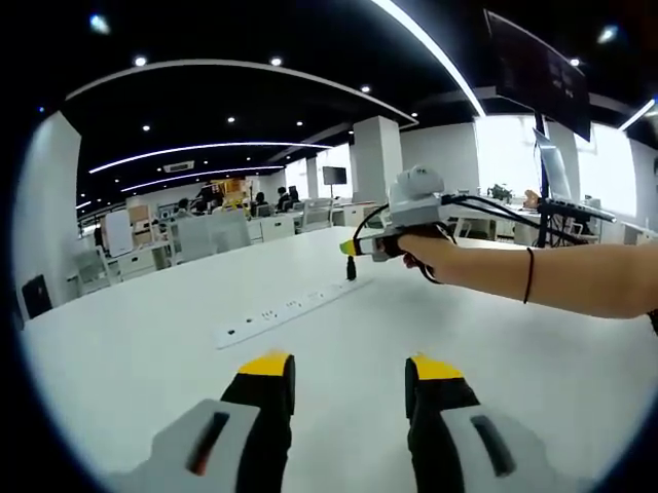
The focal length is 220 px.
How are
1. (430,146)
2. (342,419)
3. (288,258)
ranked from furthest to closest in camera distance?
(430,146) → (288,258) → (342,419)

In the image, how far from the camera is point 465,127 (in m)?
3.600

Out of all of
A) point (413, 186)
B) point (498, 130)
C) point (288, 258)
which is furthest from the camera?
point (498, 130)

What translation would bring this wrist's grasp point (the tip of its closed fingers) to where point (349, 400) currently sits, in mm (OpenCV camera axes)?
(5, 68, 22)

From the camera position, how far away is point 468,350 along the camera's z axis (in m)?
0.179

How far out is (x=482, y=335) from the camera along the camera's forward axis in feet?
0.645

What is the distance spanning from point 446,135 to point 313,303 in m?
5.152

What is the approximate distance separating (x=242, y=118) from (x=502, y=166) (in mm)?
5180

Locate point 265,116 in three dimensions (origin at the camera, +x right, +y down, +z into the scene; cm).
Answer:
(-158.0, -271.2, 345.7)

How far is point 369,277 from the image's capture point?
40.4cm

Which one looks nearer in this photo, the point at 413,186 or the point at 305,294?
the point at 413,186

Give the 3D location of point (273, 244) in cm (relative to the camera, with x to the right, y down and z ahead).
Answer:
(-27.3, -3.3, 79.8)

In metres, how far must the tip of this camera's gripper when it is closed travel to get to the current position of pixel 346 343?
0.110

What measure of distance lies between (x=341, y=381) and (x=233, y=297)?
0.274m

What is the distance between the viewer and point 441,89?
2.627 metres

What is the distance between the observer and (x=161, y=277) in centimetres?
48.6

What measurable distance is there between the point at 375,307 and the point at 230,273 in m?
0.384

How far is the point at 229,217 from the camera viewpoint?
119.3 centimetres

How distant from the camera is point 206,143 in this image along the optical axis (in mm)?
3669

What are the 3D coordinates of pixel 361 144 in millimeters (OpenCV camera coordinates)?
(326, -2251, 4065)

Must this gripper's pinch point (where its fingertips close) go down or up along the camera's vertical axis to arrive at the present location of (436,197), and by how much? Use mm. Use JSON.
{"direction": "up", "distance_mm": 121}

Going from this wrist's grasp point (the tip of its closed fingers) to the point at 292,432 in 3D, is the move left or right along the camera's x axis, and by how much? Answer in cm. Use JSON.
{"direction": "left", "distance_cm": 3.6}

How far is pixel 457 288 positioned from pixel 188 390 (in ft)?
1.285

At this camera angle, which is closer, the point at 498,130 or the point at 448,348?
the point at 448,348

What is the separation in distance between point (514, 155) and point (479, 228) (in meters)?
2.495

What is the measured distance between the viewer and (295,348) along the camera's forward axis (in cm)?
21.7

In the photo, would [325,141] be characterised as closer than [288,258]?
No
